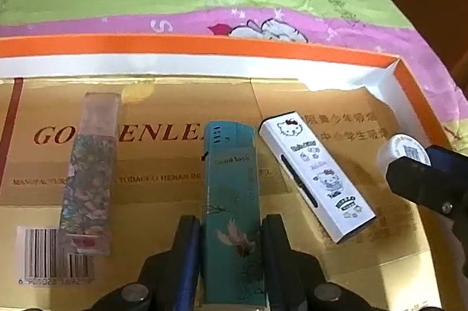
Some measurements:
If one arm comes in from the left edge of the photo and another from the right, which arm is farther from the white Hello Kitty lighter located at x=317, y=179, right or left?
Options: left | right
left
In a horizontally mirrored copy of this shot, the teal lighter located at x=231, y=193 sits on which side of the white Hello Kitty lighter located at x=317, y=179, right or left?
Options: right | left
right
